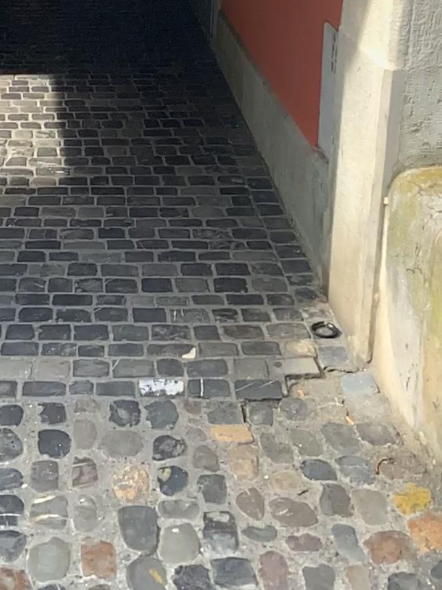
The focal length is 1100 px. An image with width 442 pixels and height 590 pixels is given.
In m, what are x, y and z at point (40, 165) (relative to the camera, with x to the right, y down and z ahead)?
(-0.66, -0.47, 3.99)

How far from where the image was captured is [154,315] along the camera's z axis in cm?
308

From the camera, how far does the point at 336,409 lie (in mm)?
2724

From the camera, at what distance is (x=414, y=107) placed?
8.52ft

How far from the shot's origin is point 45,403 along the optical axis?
2.68 m

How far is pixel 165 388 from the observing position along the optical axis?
2767 millimetres

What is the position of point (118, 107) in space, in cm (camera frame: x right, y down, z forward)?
(-43, -79, 461)

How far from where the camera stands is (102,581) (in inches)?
85.2

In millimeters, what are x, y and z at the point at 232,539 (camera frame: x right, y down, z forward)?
(21, 486, 2293)

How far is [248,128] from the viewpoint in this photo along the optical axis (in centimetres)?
439

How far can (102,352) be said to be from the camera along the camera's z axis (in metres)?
2.90

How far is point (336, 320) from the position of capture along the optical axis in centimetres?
308
